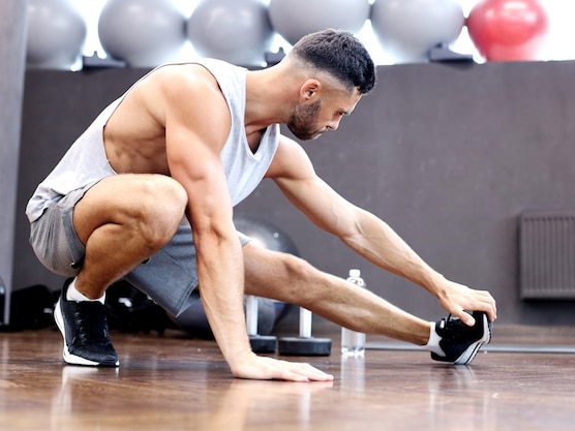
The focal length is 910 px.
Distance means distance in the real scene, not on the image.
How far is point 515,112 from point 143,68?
6.91 feet

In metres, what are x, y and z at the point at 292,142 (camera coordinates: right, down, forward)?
(0.01, -0.19, 2.33)

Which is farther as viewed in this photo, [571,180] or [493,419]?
[571,180]

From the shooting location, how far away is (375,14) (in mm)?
4859

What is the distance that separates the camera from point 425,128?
510cm

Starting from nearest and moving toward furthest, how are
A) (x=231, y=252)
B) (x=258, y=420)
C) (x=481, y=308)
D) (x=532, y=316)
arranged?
1. (x=258, y=420)
2. (x=231, y=252)
3. (x=481, y=308)
4. (x=532, y=316)

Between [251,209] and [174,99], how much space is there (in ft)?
10.9

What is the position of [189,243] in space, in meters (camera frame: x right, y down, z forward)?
(-0.23, 0.07, 2.17)

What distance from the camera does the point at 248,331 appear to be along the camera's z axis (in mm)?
3194

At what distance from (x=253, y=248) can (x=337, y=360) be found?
1.68 ft

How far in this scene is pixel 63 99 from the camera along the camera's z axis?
5452 millimetres

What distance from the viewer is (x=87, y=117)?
214 inches

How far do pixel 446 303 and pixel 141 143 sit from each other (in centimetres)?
82

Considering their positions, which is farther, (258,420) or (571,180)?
(571,180)

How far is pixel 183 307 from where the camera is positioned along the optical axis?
220cm

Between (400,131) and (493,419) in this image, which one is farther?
(400,131)

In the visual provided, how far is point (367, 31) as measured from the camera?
5085 millimetres

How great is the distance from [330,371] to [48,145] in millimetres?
3808

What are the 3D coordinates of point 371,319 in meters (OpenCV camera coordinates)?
(0.22, 0.27, 2.38)

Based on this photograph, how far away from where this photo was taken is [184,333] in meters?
4.67

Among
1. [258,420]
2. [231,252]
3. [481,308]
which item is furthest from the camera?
[481,308]

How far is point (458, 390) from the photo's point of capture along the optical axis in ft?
5.36

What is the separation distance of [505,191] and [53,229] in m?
3.38
